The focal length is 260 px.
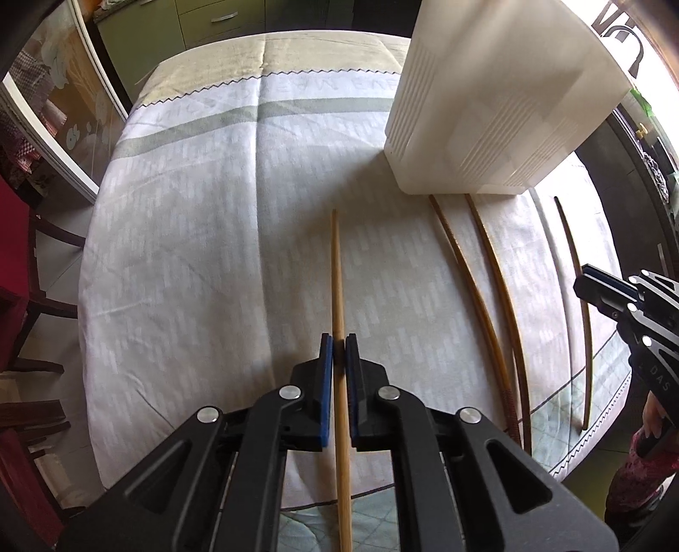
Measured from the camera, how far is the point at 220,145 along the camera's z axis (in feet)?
0.541

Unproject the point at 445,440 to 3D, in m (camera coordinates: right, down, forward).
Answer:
(0.033, 0.050, 0.064)

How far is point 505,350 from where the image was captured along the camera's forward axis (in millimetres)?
151

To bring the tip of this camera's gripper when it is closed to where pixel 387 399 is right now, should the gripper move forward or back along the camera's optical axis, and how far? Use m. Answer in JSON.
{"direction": "back", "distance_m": 0.055}

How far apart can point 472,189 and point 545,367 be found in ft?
0.506

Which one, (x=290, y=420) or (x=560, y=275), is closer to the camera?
(x=290, y=420)

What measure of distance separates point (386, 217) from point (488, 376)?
12.8cm

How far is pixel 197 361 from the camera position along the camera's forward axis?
0.421 ft

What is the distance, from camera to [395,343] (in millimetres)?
145

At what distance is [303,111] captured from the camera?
0.181 metres

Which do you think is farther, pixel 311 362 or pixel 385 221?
pixel 385 221

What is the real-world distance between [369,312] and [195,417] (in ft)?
0.352

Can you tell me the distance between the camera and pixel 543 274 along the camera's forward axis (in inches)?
6.74

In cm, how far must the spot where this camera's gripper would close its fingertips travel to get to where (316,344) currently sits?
1.4

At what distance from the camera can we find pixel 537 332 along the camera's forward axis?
6.22 inches

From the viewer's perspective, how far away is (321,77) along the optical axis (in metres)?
0.197

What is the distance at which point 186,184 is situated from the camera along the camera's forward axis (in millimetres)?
154

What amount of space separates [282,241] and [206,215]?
0.055 m

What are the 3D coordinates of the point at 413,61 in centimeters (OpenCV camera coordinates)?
(4.0, -11.5, 9.9)

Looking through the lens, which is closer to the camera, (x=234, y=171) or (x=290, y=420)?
(x=290, y=420)

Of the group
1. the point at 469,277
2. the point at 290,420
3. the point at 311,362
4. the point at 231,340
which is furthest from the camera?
the point at 469,277

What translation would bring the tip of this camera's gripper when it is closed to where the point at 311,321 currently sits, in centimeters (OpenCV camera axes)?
(-1.4, -1.1, 1.2)

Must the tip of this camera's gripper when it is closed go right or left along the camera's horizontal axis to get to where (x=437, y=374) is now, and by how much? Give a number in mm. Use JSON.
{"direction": "right", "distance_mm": 61}

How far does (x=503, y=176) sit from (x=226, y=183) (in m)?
0.194

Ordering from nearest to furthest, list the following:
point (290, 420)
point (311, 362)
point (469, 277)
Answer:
point (290, 420)
point (311, 362)
point (469, 277)

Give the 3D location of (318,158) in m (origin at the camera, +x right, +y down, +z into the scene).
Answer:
(-0.013, -0.084, 0.170)

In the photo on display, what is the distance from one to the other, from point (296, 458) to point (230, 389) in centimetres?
5.4
